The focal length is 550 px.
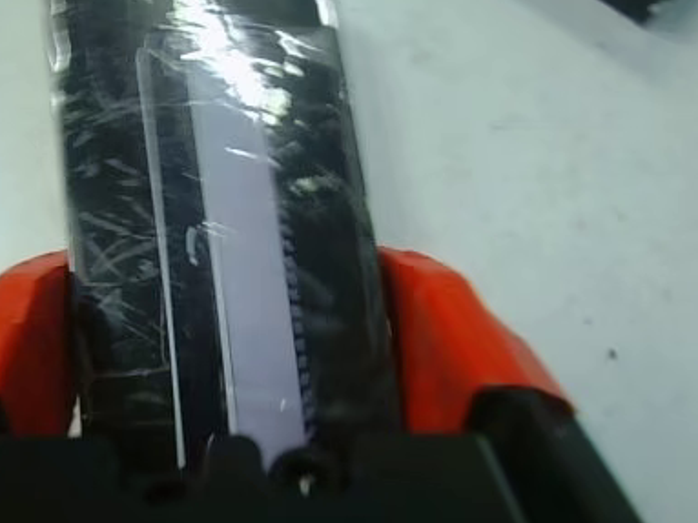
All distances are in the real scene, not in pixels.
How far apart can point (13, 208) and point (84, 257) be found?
40mm

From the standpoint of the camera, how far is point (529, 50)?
0.498 feet

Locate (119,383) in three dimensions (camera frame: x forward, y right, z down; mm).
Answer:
(93, -41, 22)

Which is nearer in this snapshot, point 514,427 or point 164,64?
point 514,427

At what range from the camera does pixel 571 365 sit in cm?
13.8

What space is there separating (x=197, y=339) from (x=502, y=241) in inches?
3.11

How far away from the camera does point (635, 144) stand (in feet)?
0.497

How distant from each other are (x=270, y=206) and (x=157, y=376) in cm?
3.8

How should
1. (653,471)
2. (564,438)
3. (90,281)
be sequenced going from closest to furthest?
(564,438) < (90,281) < (653,471)

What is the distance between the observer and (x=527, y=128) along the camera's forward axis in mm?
148

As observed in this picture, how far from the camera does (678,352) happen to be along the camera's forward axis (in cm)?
14.3

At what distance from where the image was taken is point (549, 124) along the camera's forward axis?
14.9 cm

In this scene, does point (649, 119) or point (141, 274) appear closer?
point (141, 274)

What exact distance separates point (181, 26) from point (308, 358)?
7.2 centimetres

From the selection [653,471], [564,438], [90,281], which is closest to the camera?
[564,438]

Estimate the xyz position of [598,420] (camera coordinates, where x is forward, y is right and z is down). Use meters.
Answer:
(0.137, 0.056, 0.037)

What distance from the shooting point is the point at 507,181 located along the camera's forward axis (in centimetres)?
14.4

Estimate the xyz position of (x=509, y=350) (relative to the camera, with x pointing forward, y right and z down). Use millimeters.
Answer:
(89, 24, 14)

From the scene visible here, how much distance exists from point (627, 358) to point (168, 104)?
4.61 inches

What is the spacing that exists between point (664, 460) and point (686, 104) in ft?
0.280

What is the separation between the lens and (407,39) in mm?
147

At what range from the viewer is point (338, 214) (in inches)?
4.15

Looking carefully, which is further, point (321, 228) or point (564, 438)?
point (321, 228)
